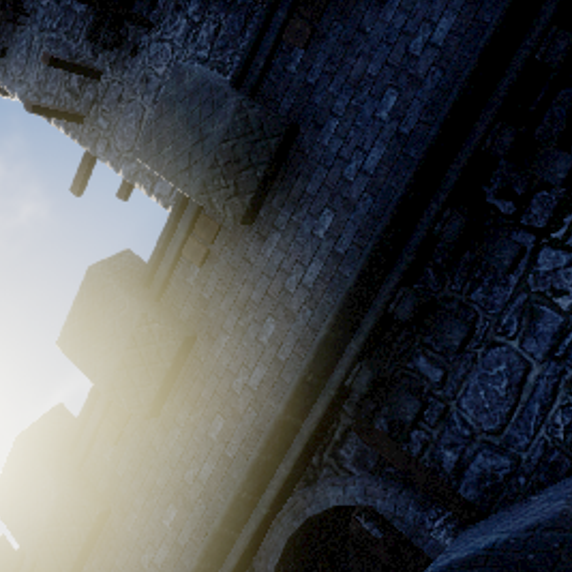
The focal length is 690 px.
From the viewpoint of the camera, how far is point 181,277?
358 inches

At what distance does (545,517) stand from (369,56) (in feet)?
16.1

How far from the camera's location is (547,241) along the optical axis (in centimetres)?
718

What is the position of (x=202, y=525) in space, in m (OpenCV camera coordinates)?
(-1.12, 3.09, 9.00)

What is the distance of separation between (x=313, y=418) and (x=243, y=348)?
1.23m

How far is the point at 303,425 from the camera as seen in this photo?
833 centimetres

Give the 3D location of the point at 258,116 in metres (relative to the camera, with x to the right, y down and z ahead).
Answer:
(-0.35, -1.99, 7.90)

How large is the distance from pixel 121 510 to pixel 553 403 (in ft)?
19.7

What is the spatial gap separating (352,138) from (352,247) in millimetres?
1233

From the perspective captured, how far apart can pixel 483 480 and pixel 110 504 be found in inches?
207

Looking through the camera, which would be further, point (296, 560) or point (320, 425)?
point (296, 560)

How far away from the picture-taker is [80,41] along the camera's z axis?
56.5 ft

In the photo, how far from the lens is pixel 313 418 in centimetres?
817

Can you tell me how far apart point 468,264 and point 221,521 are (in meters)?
4.40

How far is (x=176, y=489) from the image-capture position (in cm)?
922

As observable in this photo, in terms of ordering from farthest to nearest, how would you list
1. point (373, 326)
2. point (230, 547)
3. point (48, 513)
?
point (48, 513) → point (230, 547) → point (373, 326)

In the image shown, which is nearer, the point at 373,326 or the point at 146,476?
the point at 373,326

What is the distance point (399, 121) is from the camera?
744 centimetres

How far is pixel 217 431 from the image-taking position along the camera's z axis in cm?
884

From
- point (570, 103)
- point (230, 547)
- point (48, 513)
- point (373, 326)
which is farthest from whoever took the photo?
point (48, 513)

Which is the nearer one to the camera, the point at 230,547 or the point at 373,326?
the point at 373,326

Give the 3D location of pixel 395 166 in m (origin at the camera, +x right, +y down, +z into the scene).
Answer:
(1.16, -1.31, 7.48)

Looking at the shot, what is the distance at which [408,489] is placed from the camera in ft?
26.2
